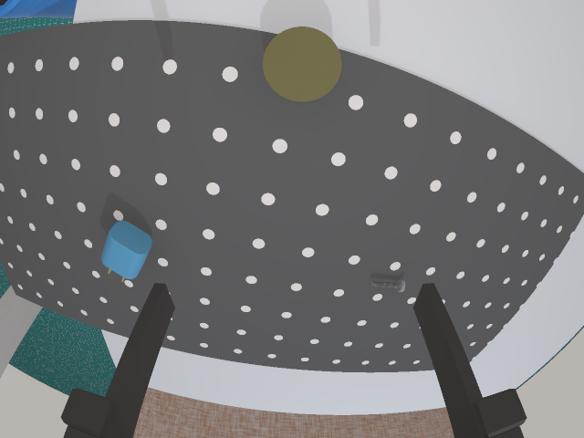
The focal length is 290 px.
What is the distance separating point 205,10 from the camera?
0.12m

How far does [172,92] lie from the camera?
0.455ft

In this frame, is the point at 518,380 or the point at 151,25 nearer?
the point at 151,25

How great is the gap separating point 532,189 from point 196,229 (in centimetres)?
26.0

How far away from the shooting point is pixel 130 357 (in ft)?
0.23

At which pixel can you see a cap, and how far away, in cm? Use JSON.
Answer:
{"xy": [302, 64], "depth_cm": 11.6}

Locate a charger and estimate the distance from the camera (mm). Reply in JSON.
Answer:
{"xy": [126, 249], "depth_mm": 165}

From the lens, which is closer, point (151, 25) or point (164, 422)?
point (151, 25)

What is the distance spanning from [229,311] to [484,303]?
25.1cm

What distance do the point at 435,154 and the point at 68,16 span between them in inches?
12.14

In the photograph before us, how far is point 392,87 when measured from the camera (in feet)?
0.46

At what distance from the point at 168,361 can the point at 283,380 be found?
0.14m

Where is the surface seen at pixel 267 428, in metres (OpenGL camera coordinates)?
(-0.052, -0.452, -0.503)

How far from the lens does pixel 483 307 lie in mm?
244

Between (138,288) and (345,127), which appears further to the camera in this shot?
(138,288)

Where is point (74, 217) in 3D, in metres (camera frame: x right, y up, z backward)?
(-0.170, 0.001, -0.179)

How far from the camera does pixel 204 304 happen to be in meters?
0.23

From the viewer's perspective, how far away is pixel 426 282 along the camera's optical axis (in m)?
0.22

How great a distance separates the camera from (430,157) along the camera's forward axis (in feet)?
0.53
